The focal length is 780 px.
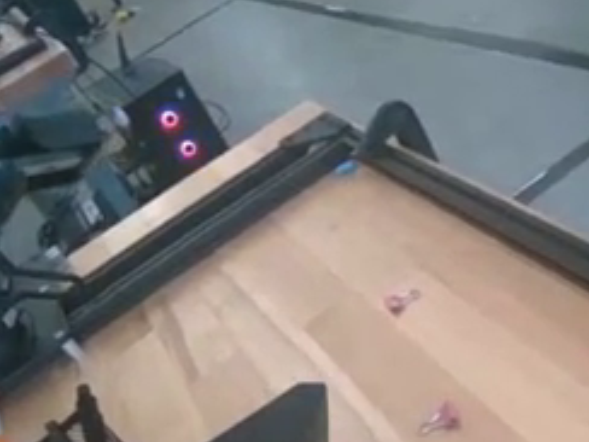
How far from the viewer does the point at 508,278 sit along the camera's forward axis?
51.6 cm

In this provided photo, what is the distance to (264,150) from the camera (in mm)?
883

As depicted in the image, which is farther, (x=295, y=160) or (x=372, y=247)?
(x=295, y=160)

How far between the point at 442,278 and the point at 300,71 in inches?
128.39

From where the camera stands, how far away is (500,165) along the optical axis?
2.293 m

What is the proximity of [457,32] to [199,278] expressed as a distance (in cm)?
278.9

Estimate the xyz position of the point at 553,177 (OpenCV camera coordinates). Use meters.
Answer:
(0.726, -0.124, 2.126)

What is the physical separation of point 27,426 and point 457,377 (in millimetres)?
376

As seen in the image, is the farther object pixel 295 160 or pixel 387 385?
pixel 295 160

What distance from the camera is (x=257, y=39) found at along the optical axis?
176.22 inches

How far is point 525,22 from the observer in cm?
303.3

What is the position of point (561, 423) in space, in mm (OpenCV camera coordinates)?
(143, 108, 397)

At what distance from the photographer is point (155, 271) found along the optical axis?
74.4 centimetres

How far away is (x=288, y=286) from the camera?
642 millimetres

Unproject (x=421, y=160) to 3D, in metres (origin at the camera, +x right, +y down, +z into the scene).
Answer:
(0.111, -0.052, 0.673)

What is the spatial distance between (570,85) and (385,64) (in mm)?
1026

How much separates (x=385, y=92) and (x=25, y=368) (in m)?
2.538

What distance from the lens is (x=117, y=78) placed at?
3105 mm

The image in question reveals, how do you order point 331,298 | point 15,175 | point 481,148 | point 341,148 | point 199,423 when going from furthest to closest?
point 481,148, point 341,148, point 331,298, point 199,423, point 15,175

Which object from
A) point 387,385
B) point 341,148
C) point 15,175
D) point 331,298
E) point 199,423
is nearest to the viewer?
point 15,175

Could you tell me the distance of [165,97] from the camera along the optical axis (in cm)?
281.4

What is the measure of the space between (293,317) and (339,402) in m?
0.117

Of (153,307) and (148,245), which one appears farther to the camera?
(148,245)
